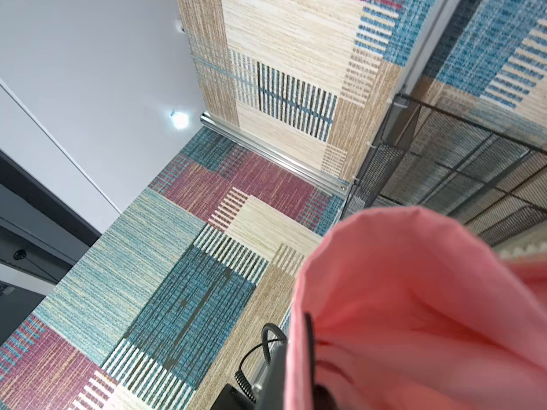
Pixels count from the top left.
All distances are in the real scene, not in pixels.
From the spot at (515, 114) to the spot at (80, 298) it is 1.02 metres.
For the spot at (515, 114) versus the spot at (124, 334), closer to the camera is the spot at (515, 114).
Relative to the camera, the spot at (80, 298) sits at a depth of 0.78 metres.
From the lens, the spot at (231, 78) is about 0.81 metres away.
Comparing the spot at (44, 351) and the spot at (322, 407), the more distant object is the spot at (44, 351).
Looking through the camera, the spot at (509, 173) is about 0.56 metres away.
